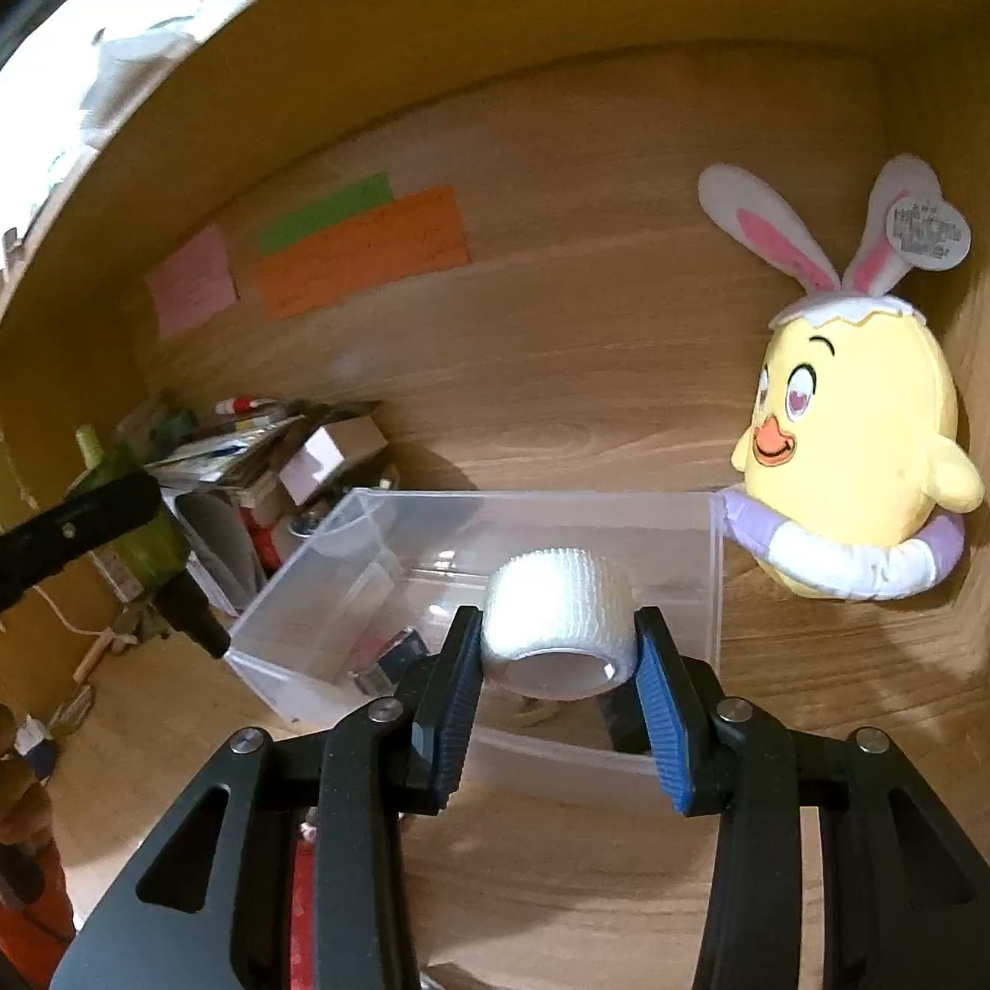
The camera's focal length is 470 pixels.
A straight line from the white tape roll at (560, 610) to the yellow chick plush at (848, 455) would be 17.2 cm long.
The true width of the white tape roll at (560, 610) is 3.5 cm.
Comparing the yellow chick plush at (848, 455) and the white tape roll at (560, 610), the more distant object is the yellow chick plush.
